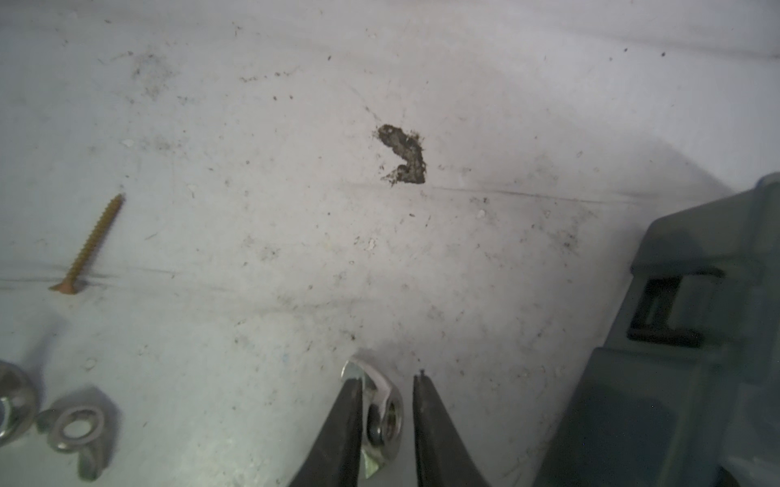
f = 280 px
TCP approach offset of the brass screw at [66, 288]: 2.2 centimetres
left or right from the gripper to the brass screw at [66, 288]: Left
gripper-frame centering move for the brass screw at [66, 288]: 11.7 centimetres left, 2.5 centimetres up
